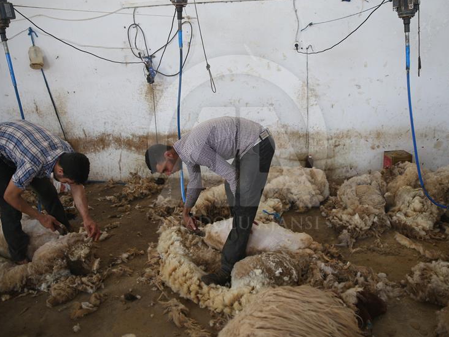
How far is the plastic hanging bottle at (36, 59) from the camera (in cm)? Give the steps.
Edge pixels: (34, 45), (37, 69)
True size ≈ 34.0 cm
Apparent size = √((37 - 34)² + (69 - 45)²) = 24 px
Focal length ≈ 330 px
Distance = focal length · true size / apparent size = 330 · 34.0 / 24 = 467.5 cm
